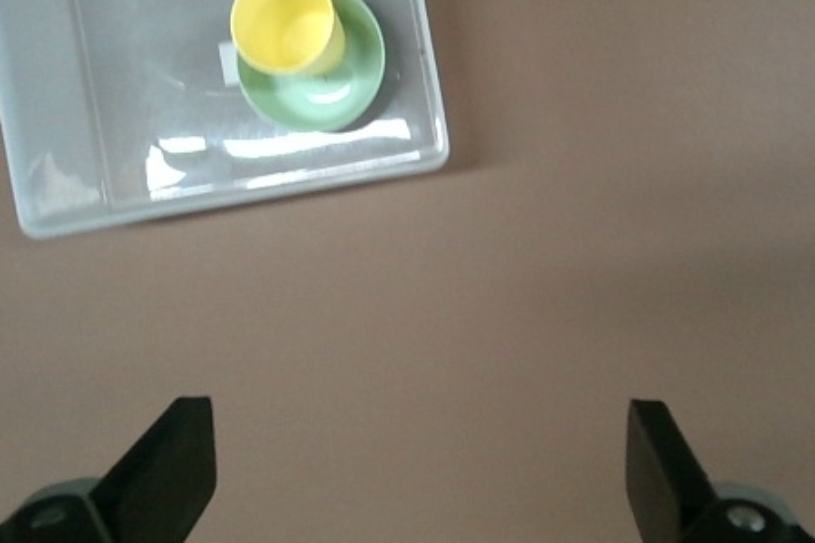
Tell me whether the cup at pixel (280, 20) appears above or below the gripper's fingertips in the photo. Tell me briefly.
In the photo, the cup at pixel (280, 20) is above the gripper's fingertips.
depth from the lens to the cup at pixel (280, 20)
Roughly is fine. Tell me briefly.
I'd estimate 521 millimeters.
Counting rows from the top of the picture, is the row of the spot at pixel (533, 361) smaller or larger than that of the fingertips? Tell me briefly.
The row number is smaller for the spot at pixel (533, 361).
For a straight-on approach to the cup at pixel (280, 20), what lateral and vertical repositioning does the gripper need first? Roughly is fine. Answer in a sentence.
Move 127 millimeters to the left and 146 millimeters up to align with the cup at pixel (280, 20).
